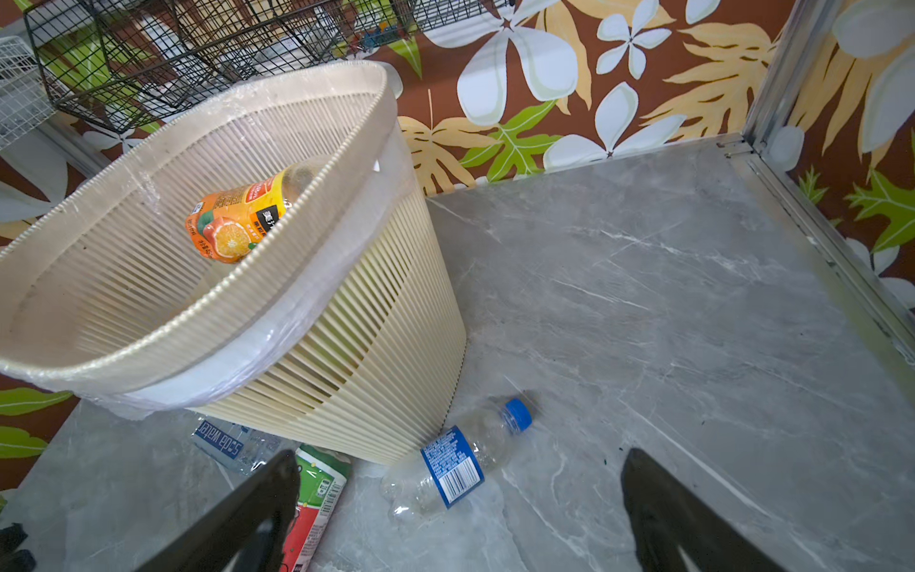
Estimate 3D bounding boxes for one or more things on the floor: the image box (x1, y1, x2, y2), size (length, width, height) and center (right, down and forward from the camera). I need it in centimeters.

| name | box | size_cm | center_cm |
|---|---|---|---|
| clear plastic bottle | [381, 398, 532, 528] | [14.9, 5.0, 6.6] | [0.9, 16.0, 31.7] |

